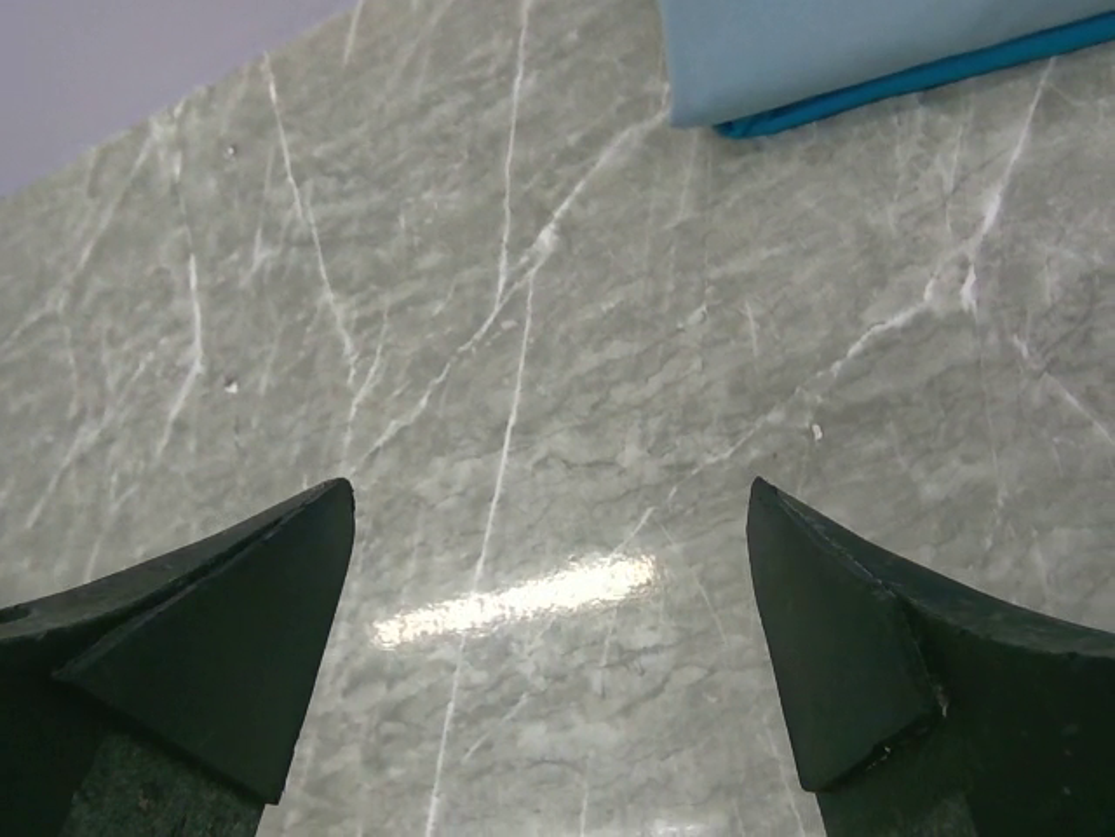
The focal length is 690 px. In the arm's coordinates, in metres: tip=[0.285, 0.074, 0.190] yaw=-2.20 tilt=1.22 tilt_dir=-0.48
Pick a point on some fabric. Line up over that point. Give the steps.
Fabric: pixel (791, 61)
Where the gripper would land: (717, 573)
Error right in the image ≈ 0.059 m
Error up in the image ≈ 0.223 m
Image right, in the arm's axes = (cos(yaw), sin(yaw)) = (cos(-2.20), sin(-2.20)) = (-0.589, -0.808)
Image up, in the arm's axes = (-sin(yaw), cos(yaw)) = (0.808, -0.589)
Move = error right × image right + error up × image up = 0.059 × (-0.589, -0.808) + 0.223 × (0.808, -0.589) = (0.145, -0.179) m
Target = tip + move = (0.285, 0.074) + (0.145, -0.179) = (0.430, -0.105) m
Length of the move = √(0.145² + (-0.179)²) = 0.230 m
Lined up already (within 0.02 m)? 0.230 ≥ 0.02, so no
